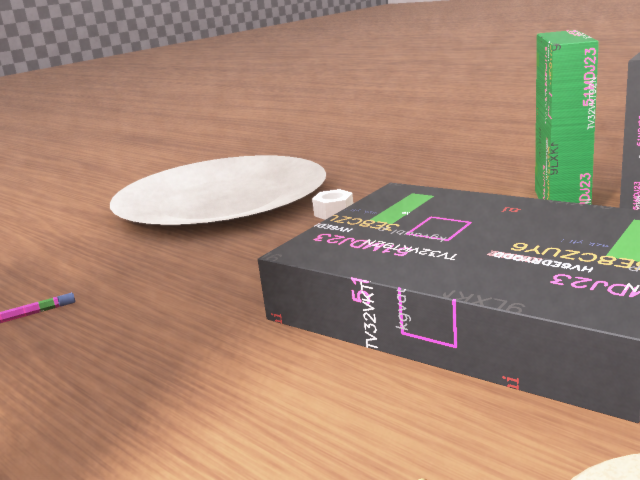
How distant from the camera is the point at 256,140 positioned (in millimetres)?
1120

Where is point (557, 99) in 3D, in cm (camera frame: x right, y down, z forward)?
(21.5, -12.7, 62.1)

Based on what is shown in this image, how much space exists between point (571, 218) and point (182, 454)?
1.095 feet

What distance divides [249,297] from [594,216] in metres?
0.284

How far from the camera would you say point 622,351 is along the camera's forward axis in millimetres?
370

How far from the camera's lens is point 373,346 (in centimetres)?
48.1

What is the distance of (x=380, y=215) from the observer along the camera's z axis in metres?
0.578

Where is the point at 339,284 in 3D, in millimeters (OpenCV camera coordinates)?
(14, 31, 478)

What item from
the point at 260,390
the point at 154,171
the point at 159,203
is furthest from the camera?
the point at 154,171

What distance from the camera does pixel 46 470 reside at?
1.304 ft

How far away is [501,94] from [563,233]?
2.662 ft

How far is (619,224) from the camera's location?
50.6cm

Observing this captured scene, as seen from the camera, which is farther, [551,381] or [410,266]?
[410,266]

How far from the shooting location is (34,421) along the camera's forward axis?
1.459ft

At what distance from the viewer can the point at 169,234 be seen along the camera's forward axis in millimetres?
747

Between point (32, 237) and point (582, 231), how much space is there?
59.6cm

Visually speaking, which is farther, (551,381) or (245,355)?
(245,355)
